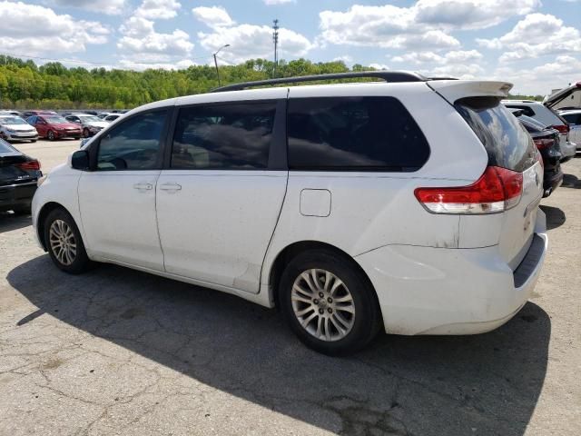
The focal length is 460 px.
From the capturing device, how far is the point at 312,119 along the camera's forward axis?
10.2ft

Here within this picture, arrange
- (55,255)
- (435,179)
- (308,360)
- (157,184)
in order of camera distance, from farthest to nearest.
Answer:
(55,255) → (157,184) → (308,360) → (435,179)

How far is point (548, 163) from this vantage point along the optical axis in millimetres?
6855

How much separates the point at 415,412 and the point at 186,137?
8.52ft

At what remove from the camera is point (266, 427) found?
2492 millimetres

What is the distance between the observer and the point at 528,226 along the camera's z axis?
3.09 meters

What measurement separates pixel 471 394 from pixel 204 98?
284cm

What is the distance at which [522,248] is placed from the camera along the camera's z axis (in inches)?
118

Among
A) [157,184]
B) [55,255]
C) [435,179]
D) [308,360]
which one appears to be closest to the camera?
[435,179]

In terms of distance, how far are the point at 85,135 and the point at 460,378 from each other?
31.9 metres

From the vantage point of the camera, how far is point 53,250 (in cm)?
494

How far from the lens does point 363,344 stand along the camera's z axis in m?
3.03

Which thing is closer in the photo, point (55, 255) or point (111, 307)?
point (111, 307)

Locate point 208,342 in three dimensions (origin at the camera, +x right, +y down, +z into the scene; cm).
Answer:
(-61, 93, 342)

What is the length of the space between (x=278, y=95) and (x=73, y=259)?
2.92m

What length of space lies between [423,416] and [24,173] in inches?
281

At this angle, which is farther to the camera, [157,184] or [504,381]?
[157,184]

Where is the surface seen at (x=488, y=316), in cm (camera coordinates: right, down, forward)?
(113, 56, 262)

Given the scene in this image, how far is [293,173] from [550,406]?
2030mm

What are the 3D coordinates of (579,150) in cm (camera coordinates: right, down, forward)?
(949, -222, 1510)

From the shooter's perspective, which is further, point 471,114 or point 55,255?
point 55,255

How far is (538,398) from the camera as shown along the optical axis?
2.65 metres

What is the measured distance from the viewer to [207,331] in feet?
11.8
